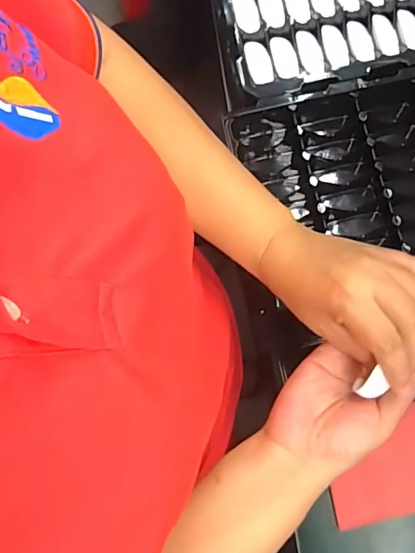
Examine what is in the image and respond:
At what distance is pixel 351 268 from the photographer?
309mm

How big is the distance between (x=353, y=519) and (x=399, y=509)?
52 millimetres

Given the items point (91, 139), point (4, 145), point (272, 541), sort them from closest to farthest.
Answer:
point (4, 145) → point (91, 139) → point (272, 541)

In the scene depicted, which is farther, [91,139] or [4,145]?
[91,139]

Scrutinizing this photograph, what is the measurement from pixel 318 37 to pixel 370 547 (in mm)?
587

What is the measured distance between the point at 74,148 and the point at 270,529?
25.4 centimetres

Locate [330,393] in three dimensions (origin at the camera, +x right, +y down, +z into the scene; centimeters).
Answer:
(9.1, 8.5, 34.1)

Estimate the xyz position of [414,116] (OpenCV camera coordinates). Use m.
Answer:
(0.241, -0.185, 0.520)

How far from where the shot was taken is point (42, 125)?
0.217 metres

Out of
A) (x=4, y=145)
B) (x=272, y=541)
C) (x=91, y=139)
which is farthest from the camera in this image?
(x=272, y=541)

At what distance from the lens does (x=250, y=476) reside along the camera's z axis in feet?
1.050

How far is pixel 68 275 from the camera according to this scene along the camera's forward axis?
0.694 feet

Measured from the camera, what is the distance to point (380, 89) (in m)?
0.510

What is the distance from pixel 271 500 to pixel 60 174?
0.770ft

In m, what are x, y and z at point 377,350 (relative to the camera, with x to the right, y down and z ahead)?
(0.111, 0.048, 0.296)

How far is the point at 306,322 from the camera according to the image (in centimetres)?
34.5

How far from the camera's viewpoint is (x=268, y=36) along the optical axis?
572 mm

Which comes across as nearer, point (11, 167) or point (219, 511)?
point (11, 167)

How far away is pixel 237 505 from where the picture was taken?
0.313 m

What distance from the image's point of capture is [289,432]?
0.327 metres

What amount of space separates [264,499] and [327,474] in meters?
0.044

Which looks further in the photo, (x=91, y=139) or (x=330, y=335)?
(x=330, y=335)

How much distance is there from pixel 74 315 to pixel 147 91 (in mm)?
214
